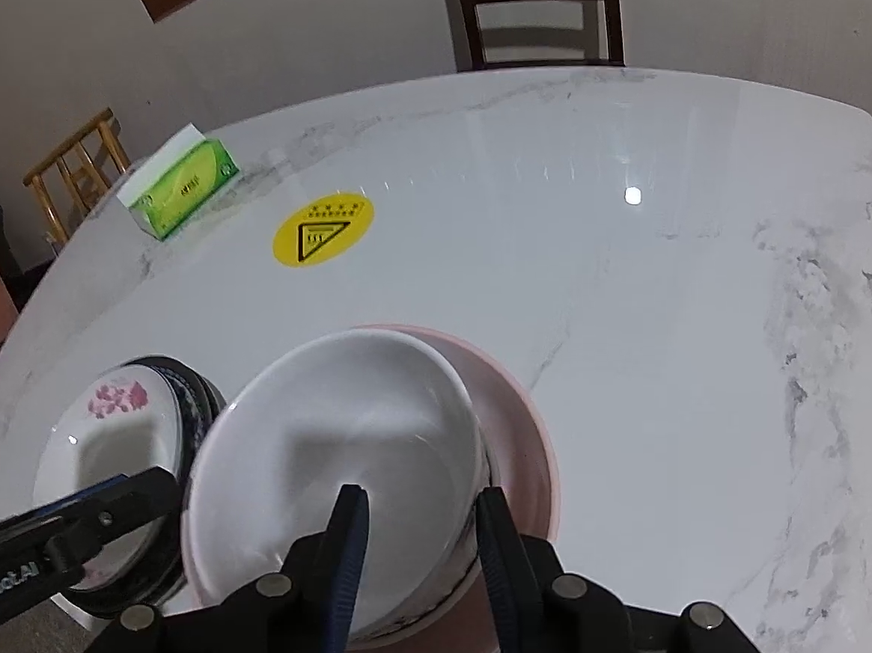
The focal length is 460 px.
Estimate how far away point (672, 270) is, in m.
0.274
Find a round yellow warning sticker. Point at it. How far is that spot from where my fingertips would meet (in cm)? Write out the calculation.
Where the fingertips would meet: at (423, 503), depth ≈ 12.9 cm
Round yellow warning sticker: at (329, 224), depth ≈ 39.2 cm
Forward = object depth − fingertip depth = 39.2 − 12.9 = 26.3 cm
Right of the fingertips ≈ -8.2 cm
Down from the fingertips ≈ -17.3 cm
Straight-line distance = √(forward² + right² + down²) = √(26.3² + (-8.2)² + (-17.3)²) = 32.5 cm
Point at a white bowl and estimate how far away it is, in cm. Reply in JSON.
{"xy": [371, 407], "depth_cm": 17.1}
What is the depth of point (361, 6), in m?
0.857
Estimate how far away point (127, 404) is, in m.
0.308
